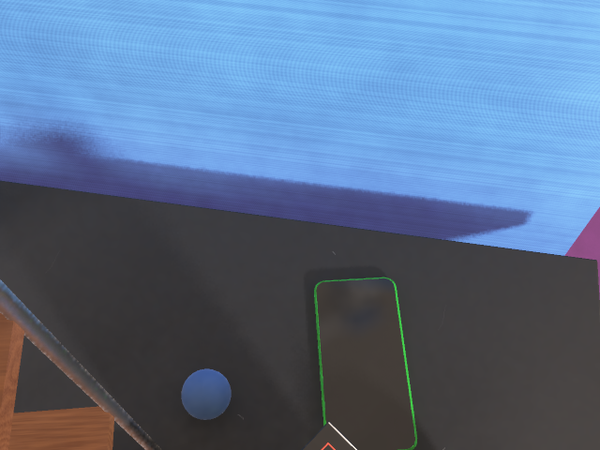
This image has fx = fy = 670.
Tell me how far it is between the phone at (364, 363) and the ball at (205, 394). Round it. Straight line: 13 centimeters.
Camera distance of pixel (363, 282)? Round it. It's roughly 60 centimeters from the lens.
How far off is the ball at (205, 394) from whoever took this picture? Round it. It's 52 centimeters away.
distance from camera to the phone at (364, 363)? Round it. 56 centimeters or so.
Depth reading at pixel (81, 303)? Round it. Pixel (81, 303) sits about 60 centimeters away.
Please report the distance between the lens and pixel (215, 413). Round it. Its depth is about 53 centimeters.
